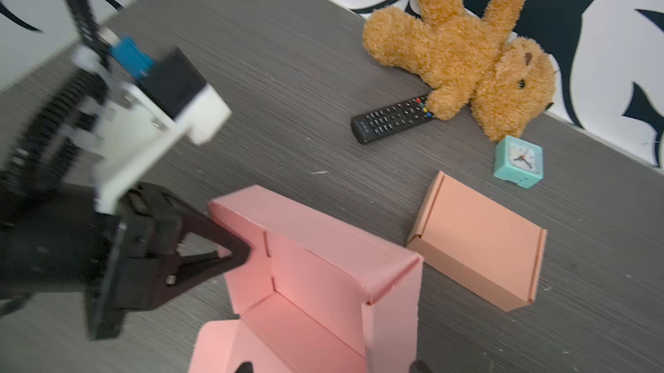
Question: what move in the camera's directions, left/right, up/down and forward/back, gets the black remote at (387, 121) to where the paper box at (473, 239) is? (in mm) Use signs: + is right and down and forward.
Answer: (+92, +160, -86)

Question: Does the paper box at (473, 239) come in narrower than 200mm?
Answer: yes

